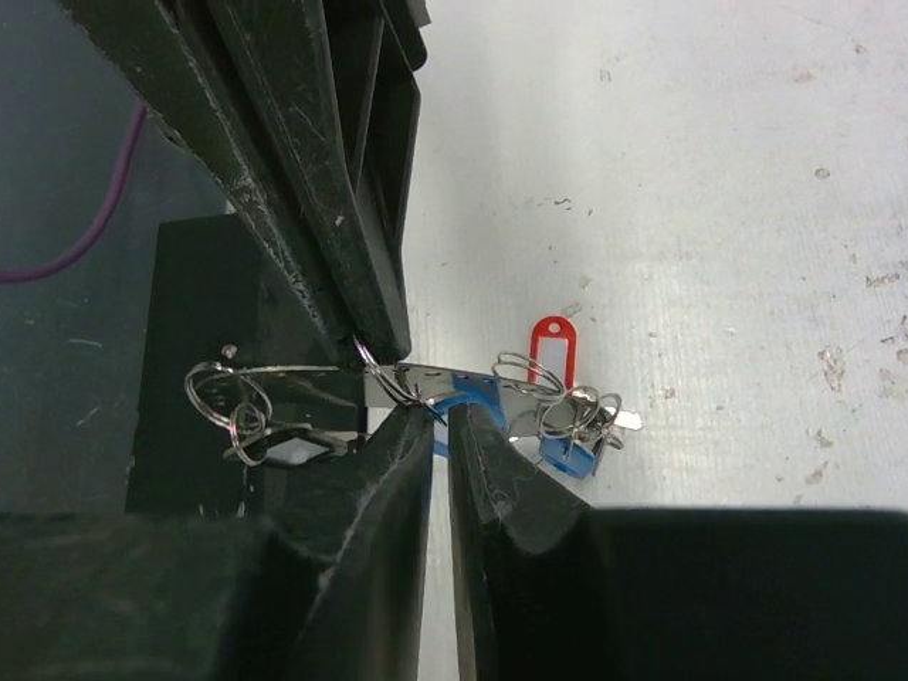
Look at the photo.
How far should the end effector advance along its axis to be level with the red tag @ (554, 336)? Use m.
0.121m forward.
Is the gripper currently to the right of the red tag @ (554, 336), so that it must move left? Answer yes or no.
no
